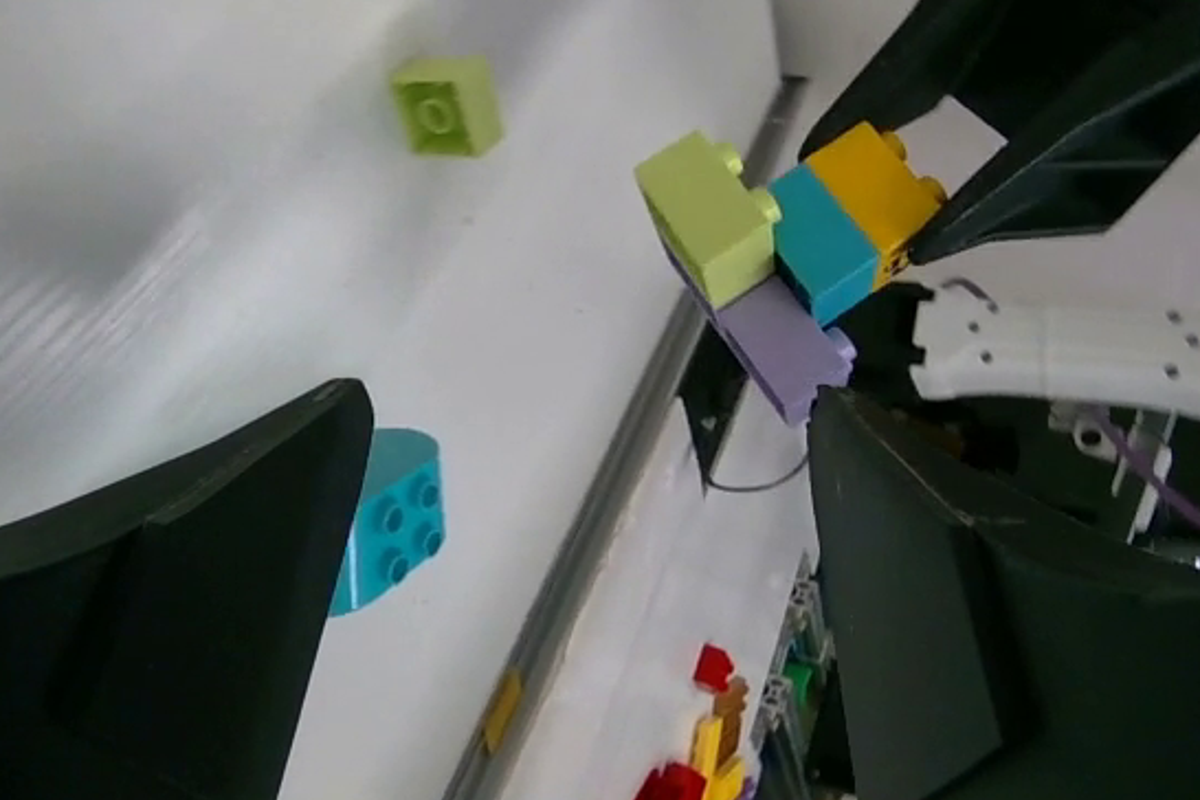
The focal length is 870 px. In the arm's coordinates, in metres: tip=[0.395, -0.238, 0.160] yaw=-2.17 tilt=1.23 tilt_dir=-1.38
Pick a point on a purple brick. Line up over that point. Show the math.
Purple brick: at (792, 357)
Spot straight below the gripper: (67, 334)
Gap right in the picture ≈ 0.086 m
Gap up in the picture ≈ -0.005 m
Picture right, in the arm's axes = (cos(yaw), sin(yaw)) = (cos(-2.17), sin(-2.17)) = (-0.564, -0.826)
Picture up, in the arm's axes = (-sin(yaw), cos(yaw)) = (0.826, -0.564)
Move = gap right · picture right + gap up · picture up = 0.086 · (-0.564, -0.826) + (-0.005) · (0.826, -0.564) = (-0.053, -0.068) m
New position = tip + move = (0.395, -0.238) + (-0.053, -0.068) = (0.342, -0.306) m
Distance to move = √((-0.053)² + (-0.068)²) = 0.086 m
Lined up before moving (within 0.02 m)? 0.086 ≥ 0.02, so no
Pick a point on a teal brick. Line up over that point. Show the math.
Teal brick: at (825, 258)
Spot straight below the gripper: (67, 334)
Gap right in the picture ≈ 0.084 m
Gap up in the picture ≈ 0.020 m
Picture right, in the arm's axes = (cos(yaw), sin(yaw)) = (cos(-2.17), sin(-2.17)) = (-0.564, -0.826)
Picture up, in the arm's axes = (-sin(yaw), cos(yaw)) = (0.826, -0.564)
Move = gap right · picture right + gap up · picture up = 0.084 · (-0.564, -0.826) + 0.020 · (0.826, -0.564) = (-0.031, -0.081) m
New position = tip + move = (0.395, -0.238) + (-0.031, -0.081) = (0.364, -0.319) m
Distance to move = √((-0.031)² + (-0.081)²) = 0.087 m
Lined up before moving (within 0.02 m)? 0.087 ≥ 0.02, so no
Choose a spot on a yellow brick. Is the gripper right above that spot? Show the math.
Yellow brick: at (860, 168)
Spot straight below the gripper: (67, 334)
Gap right in the picture ≈ 0.095 m
Gap up in the picture ≈ 0.042 m
Picture right, in the arm's axes = (cos(yaw), sin(yaw)) = (cos(-2.17), sin(-2.17)) = (-0.564, -0.826)
Picture up, in the arm's axes = (-sin(yaw), cos(yaw)) = (0.826, -0.564)
Move = gap right · picture right + gap up · picture up = 0.095 · (-0.564, -0.826) + 0.042 · (0.826, -0.564) = (-0.019, -0.102) m
New position = tip + move = (0.395, -0.238) + (-0.019, -0.102) = (0.376, -0.340) m
Distance to move = √((-0.019)² + (-0.102)²) = 0.104 m
Lined up (within 0.02 m)? 0.104 ≥ 0.02, so no
